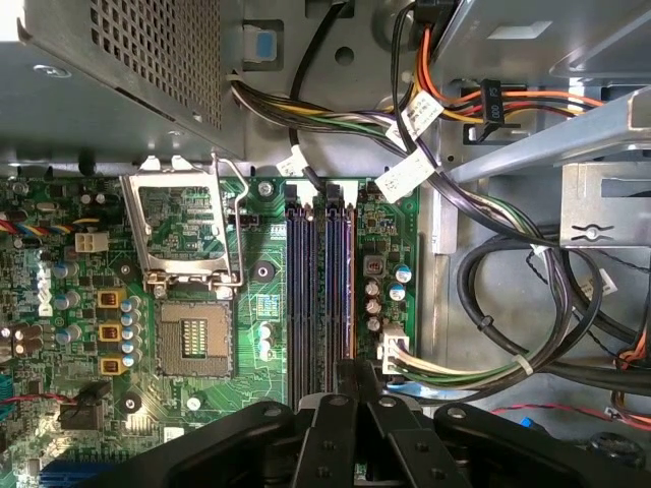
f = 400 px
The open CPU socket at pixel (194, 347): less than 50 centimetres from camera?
yes
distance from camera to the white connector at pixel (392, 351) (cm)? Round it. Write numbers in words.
nineteen centimetres
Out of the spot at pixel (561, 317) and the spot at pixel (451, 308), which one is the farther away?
the spot at pixel (451, 308)
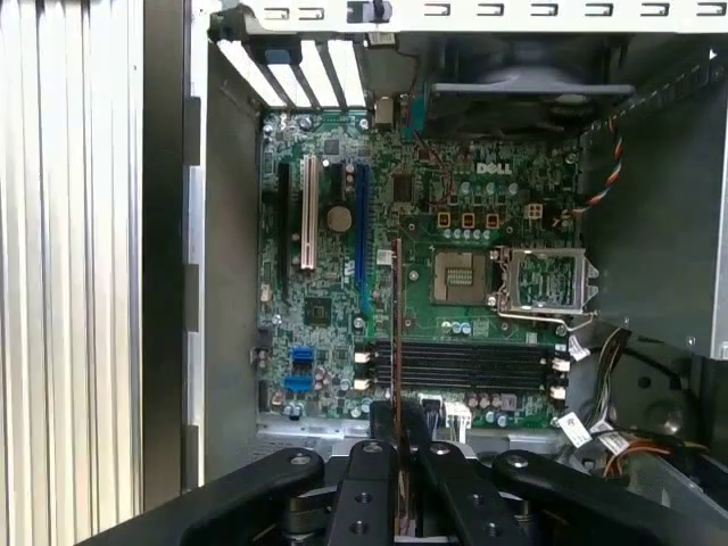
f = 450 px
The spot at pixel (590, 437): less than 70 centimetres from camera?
yes
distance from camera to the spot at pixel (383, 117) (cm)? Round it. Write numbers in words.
thirty-two centimetres
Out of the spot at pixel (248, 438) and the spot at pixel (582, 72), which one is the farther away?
the spot at pixel (248, 438)
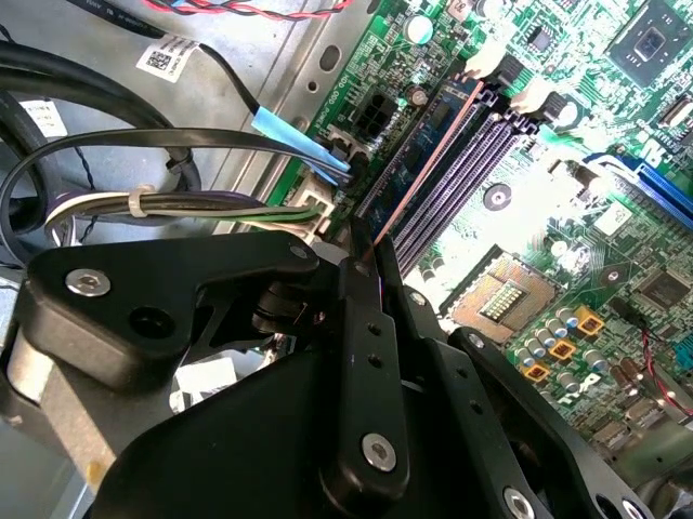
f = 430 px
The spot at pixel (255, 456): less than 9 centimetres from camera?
yes
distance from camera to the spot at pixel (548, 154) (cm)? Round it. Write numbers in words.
seventeen centimetres
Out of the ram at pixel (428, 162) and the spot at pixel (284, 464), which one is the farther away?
the ram at pixel (428, 162)
